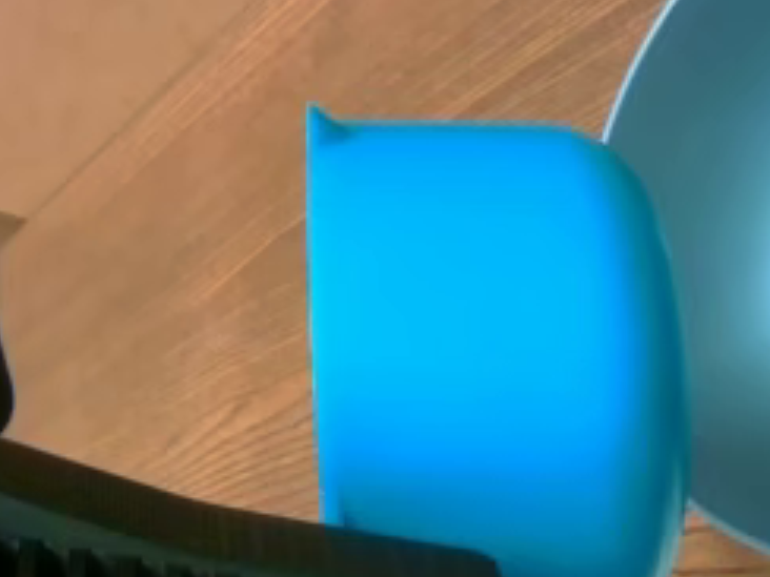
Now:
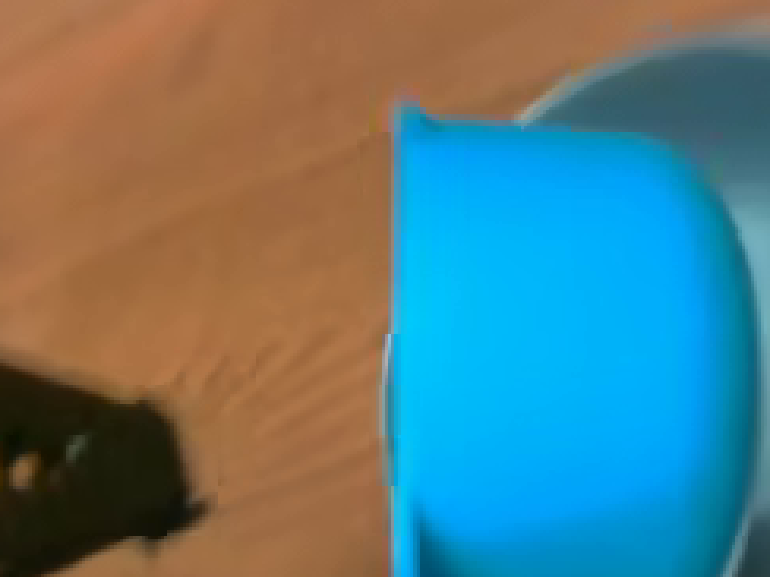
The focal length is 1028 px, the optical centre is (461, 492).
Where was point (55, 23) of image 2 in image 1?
[203, 29]
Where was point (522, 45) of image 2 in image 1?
out of view
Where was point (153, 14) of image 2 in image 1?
out of view
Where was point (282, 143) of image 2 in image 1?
[438, 90]
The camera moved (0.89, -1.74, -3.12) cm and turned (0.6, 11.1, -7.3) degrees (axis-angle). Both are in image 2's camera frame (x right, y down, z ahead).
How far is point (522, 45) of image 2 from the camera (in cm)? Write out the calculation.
In image 1: out of view, so can't triangulate
Depth: about 43.9 cm
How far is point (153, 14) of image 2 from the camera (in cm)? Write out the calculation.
In image 1: out of view, so can't triangulate
Depth: about 60.1 cm
